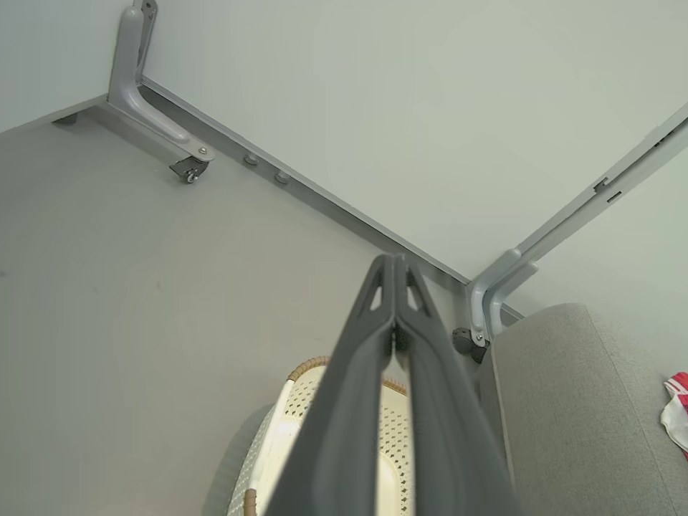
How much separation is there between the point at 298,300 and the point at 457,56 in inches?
22.09

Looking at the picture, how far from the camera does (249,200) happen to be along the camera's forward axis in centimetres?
82.0

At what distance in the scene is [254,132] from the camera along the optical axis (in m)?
0.804

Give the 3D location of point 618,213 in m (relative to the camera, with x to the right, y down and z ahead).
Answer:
(0.645, -0.105, 0.748)

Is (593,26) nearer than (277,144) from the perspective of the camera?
Yes

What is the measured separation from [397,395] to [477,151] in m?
0.531

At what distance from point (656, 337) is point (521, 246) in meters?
0.569

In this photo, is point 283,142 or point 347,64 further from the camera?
point 283,142

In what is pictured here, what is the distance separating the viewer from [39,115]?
1.823 ft

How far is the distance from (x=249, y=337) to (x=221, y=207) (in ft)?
0.989

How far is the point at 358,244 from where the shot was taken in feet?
3.038

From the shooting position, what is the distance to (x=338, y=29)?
0.637m

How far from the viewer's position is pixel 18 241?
527mm

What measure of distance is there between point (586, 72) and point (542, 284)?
54.2cm

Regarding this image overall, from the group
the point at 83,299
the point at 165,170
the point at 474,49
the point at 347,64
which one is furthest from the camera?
the point at 165,170

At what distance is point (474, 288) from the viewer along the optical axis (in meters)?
0.927

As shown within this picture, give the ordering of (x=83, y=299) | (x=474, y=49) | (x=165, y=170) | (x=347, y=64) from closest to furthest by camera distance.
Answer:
(x=83, y=299), (x=474, y=49), (x=347, y=64), (x=165, y=170)

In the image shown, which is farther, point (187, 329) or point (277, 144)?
point (277, 144)

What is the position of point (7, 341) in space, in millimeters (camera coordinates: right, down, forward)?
(-409, 102, 453)

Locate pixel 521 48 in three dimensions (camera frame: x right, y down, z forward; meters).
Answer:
(0.325, -0.386, 0.593)

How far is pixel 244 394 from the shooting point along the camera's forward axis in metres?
0.551

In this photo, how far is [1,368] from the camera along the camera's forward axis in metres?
0.434

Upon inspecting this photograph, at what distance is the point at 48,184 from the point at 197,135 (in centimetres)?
34.0
